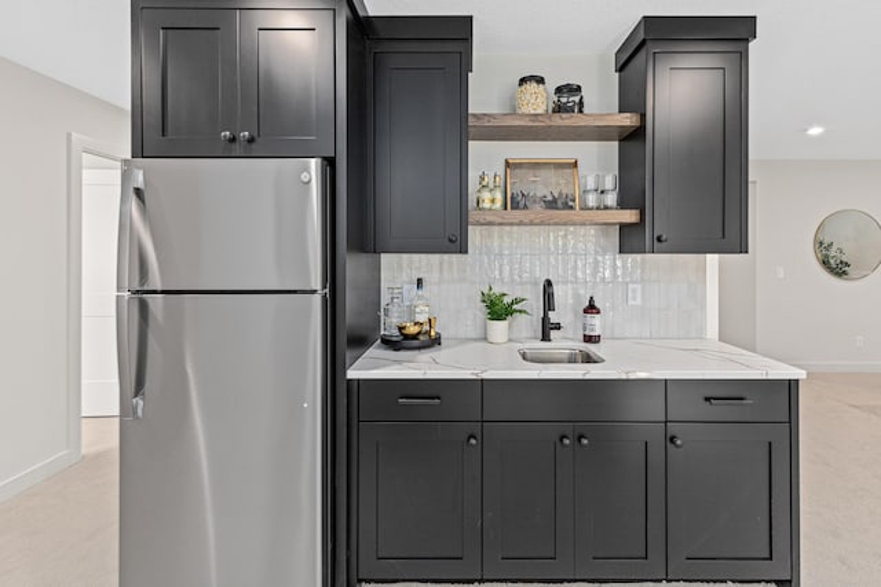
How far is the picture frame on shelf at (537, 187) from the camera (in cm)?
278.7
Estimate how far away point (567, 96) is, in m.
2.65
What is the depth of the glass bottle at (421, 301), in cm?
263.9
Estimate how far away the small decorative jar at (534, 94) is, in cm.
264.8
